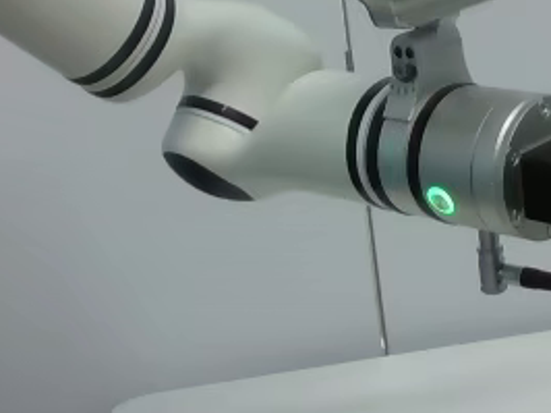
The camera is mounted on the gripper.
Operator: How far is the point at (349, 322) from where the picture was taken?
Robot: 34.6 in
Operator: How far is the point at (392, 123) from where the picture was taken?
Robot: 20.7 in
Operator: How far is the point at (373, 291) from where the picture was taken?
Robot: 34.6 in
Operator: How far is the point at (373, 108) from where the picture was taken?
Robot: 21.2 in
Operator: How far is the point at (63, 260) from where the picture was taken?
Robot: 33.8 in
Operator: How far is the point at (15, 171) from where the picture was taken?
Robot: 33.4 in
